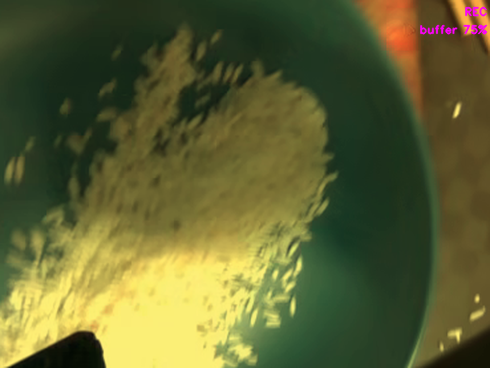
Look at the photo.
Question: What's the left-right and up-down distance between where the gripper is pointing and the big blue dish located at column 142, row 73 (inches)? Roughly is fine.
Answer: left by 2; up by 2

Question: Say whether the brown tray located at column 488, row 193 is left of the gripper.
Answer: No

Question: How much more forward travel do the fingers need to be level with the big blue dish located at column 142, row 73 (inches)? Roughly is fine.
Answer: 3

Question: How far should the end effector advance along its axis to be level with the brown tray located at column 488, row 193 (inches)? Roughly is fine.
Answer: 4

